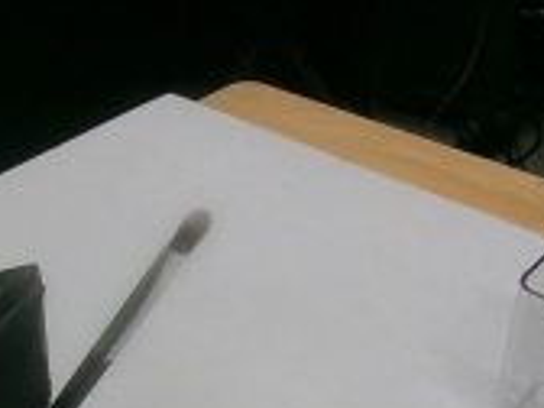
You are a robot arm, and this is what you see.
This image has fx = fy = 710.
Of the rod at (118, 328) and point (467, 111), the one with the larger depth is point (467, 111).
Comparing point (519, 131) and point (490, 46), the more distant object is point (519, 131).
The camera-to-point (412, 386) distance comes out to 35.1 centimetres.
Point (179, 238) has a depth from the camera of 46.7 centimetres.
